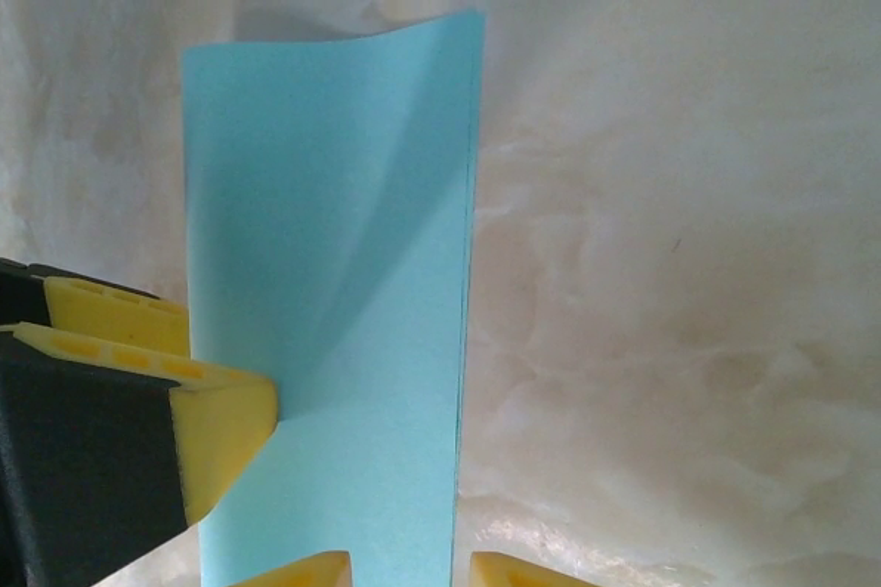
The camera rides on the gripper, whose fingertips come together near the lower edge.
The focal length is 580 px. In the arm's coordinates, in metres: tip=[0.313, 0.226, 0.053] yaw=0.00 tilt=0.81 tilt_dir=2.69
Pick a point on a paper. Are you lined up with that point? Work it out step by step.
Paper: at (330, 151)
Going straight down, the gripper lands at: (546, 507)
Error right in the picture ≈ -0.065 m
Error up in the picture ≈ 0.082 m
Picture right, in the arm's axes = (cos(yaw), sin(yaw)) = (cos(0.00), sin(0.00)) = (1.000, 0.000)
Picture up, in the arm's axes = (-sin(yaw), cos(yaw)) = (0.000, 1.000)
Move = error right * picture right + error up * picture up = -0.065 * (1.000, 0.000) + 0.082 * (0.000, 1.000) = (-0.065, 0.082) m
New position = tip + move = (0.313, 0.226) + (-0.065, 0.082) = (0.248, 0.308) m
Distance to move = sqrt((-0.065)^2 + 0.082^2) = 0.105 m
Lined up (within 0.02 m)? 0.105 >= 0.02, so no
